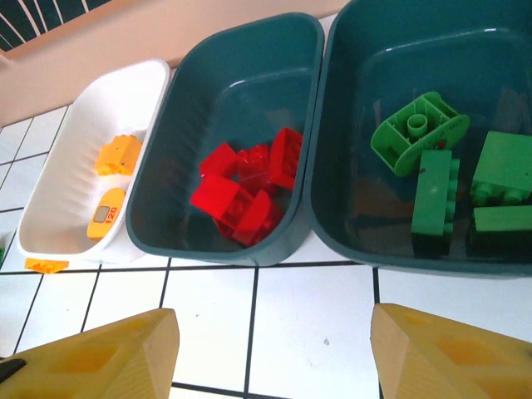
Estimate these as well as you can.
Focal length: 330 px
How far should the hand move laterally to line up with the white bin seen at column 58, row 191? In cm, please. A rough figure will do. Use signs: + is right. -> -25
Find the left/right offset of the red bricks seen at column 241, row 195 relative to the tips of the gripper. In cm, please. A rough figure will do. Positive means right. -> -2
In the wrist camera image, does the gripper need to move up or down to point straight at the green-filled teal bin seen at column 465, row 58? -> up
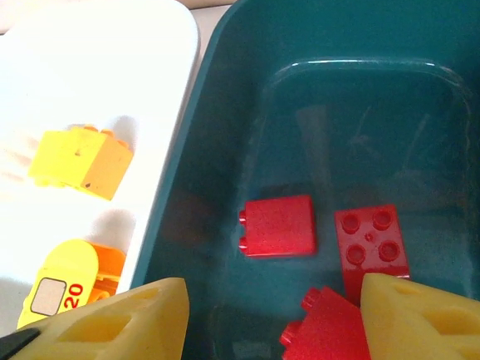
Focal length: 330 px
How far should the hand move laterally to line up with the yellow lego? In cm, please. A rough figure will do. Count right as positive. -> -12
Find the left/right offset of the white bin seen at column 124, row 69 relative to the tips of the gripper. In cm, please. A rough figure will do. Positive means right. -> -12
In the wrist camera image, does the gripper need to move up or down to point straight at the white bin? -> up
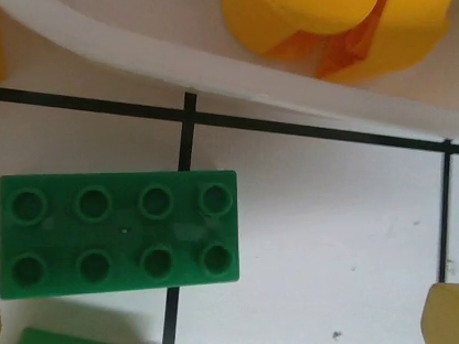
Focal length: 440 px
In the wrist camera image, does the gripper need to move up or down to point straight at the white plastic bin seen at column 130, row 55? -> up
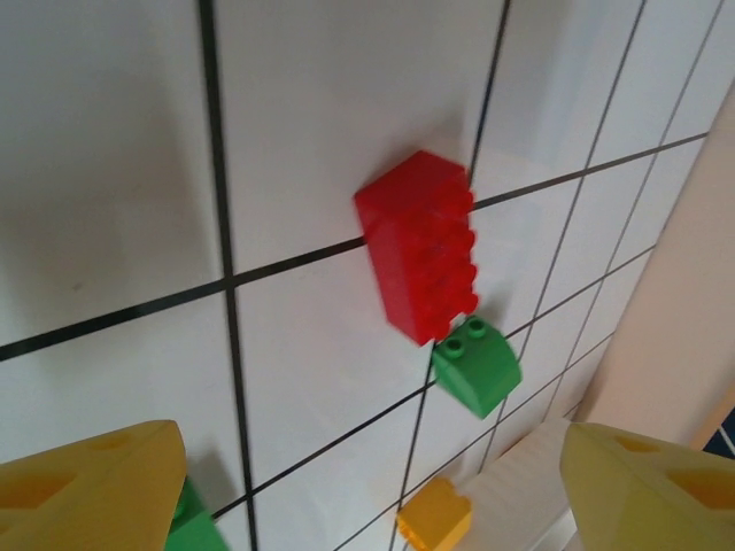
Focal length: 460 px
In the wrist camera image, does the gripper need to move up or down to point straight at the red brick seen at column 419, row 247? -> up
